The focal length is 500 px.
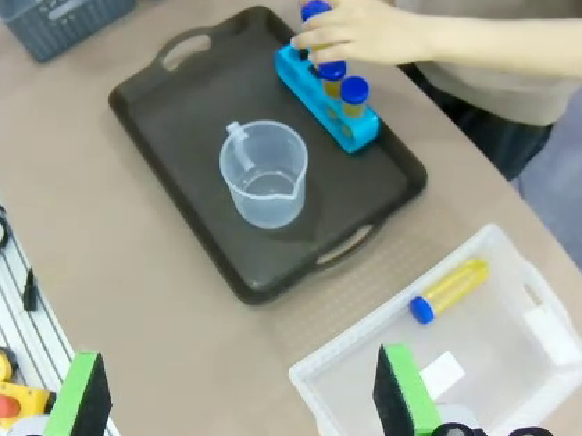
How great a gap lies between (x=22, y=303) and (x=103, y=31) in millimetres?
479

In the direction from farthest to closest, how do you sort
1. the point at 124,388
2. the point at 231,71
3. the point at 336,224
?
the point at 231,71 > the point at 336,224 > the point at 124,388

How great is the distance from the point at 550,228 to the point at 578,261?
154 mm

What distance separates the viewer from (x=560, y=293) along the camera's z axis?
0.59 m

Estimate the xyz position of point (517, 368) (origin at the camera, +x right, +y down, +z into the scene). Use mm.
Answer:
(282, 183, 561)

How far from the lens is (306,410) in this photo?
21.86 inches

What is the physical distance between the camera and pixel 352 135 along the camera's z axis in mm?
626

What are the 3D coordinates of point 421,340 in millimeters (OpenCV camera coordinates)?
(158, 146, 579)

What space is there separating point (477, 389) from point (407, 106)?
393mm

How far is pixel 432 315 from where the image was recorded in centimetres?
52.4

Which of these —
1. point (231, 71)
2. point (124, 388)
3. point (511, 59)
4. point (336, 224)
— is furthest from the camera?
point (231, 71)

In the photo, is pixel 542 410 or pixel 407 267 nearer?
pixel 542 410

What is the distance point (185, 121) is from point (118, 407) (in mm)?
399

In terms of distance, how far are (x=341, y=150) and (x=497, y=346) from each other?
1.067 feet

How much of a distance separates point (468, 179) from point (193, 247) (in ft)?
1.23

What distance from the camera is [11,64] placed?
76.2 centimetres

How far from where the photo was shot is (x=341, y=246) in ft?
2.04

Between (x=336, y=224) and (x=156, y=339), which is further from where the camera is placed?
(x=336, y=224)

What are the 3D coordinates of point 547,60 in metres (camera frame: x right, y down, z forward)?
(0.286, -0.170, 0.487)

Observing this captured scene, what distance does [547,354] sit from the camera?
55.8cm

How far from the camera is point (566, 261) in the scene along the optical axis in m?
0.61

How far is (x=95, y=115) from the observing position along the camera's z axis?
2.334 ft

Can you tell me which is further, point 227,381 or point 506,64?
point 227,381
